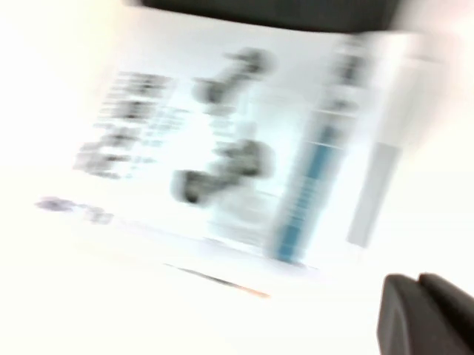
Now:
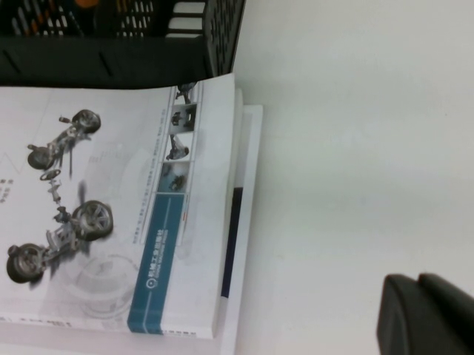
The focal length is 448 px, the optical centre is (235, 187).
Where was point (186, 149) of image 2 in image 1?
[345, 103]
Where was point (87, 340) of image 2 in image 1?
[236, 258]
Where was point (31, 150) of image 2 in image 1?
[203, 84]
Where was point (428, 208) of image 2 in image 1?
out of view
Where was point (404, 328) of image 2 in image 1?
on the gripper
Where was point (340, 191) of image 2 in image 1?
out of view
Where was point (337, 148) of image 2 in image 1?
out of view
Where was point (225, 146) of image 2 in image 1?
[385, 107]
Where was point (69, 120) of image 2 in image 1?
[238, 59]
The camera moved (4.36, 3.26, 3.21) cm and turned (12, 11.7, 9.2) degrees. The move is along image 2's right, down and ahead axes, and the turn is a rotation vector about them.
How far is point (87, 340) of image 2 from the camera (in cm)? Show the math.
In image 1: (236, 258)
Lens distortion: small
With the camera's turn undone = (236, 258) rotated by (-12, -11.7, -9.2) degrees = (161, 368)
Disparity in x = 161 - 87 = 74 px
Pixels from centre = 161 - 235 = -74 px
Depth = (focal length * move right - pixels from centre * move ahead) / disparity = (448 * 4.36 - (-74) * 3.21) / 74 = (1953.28 - (-237.54)) / 74 = 2190.82 / 74 = 29.6 cm
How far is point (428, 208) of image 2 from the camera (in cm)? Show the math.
In image 1: out of view, so can't triangulate
Depth by eye ~ 34.6 cm
